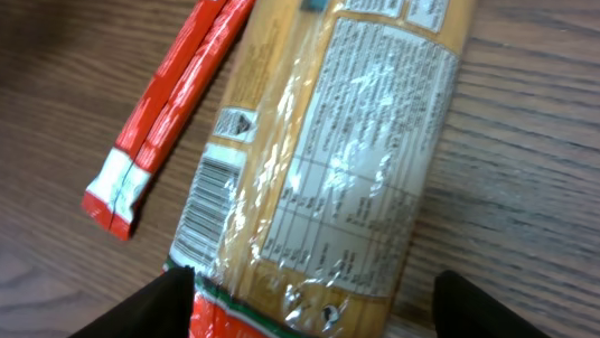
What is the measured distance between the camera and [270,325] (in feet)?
0.355

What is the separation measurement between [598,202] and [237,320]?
4.72 inches

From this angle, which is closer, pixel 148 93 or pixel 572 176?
pixel 572 176

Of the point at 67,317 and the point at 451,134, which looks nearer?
the point at 451,134

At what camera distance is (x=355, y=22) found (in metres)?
0.112

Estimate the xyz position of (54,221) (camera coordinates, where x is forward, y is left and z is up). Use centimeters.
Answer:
(18.8, 12.4, -2.6)

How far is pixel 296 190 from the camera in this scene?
11.0 cm

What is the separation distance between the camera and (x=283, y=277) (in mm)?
108

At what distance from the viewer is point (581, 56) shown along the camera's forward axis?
0.120 meters

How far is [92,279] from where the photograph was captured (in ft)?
0.572

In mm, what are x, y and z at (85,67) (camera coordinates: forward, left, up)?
(200, 117, 56)

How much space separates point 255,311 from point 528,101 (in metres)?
0.116

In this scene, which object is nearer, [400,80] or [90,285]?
[400,80]

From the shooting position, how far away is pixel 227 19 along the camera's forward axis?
16.1 centimetres

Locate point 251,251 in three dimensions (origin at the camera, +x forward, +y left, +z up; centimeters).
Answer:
(11.2, 1.5, -2.5)

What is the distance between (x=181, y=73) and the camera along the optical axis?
16.3 centimetres

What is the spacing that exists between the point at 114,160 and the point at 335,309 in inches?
4.91

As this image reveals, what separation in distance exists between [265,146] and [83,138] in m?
0.126

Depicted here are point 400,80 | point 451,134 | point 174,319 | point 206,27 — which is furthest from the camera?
point 206,27

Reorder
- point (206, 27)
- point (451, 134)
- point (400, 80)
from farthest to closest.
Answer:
1. point (206, 27)
2. point (451, 134)
3. point (400, 80)

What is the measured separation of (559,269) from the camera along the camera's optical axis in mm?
113

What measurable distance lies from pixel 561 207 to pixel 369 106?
2.85 inches
